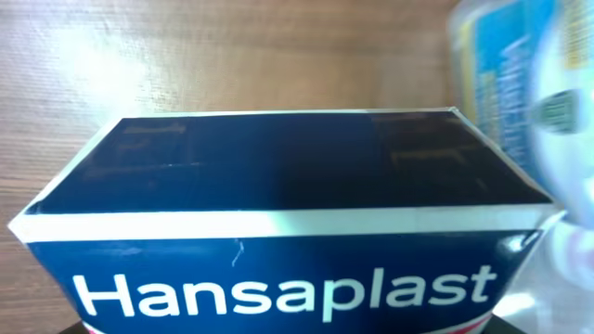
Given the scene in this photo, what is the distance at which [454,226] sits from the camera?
0.146 feet

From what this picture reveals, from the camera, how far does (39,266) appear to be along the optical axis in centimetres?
19.4

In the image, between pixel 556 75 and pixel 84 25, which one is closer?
pixel 556 75

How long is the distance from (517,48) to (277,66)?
129 millimetres

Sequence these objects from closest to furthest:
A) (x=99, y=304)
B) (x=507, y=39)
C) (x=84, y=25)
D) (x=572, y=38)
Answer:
(x=99, y=304)
(x=572, y=38)
(x=507, y=39)
(x=84, y=25)

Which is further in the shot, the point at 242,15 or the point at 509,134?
the point at 242,15

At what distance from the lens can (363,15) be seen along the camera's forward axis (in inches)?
7.59

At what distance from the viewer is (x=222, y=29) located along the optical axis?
7.23 inches

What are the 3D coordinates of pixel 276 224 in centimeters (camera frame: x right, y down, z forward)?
(-0.3, 0.8, 4.4)

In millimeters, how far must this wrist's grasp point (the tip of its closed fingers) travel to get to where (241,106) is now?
127

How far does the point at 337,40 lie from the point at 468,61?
0.270ft

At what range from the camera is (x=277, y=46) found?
190 millimetres

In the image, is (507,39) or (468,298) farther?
(507,39)

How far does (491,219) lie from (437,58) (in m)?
0.191

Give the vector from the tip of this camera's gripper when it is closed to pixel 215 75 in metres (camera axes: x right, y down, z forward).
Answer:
(-0.050, -0.091, 0.093)

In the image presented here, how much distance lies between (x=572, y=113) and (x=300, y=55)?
142mm

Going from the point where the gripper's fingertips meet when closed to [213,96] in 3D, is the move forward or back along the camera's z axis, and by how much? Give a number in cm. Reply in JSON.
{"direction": "forward", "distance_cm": 9.5}

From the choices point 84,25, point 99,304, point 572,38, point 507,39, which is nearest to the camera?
point 99,304

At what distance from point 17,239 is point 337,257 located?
0.236 meters

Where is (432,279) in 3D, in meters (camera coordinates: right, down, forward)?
(0.022, 0.019, 0.049)

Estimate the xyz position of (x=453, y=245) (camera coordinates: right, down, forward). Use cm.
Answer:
(2.4, 1.2, 4.6)

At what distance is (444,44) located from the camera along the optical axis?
0.665ft

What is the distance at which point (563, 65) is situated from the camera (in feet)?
0.417

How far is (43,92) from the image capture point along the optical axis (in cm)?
17.8

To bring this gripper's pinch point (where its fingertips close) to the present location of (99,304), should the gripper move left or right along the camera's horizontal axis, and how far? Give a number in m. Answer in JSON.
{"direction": "left", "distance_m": 0.032}

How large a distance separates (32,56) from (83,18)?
3.7cm

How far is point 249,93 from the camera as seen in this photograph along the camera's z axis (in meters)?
0.192
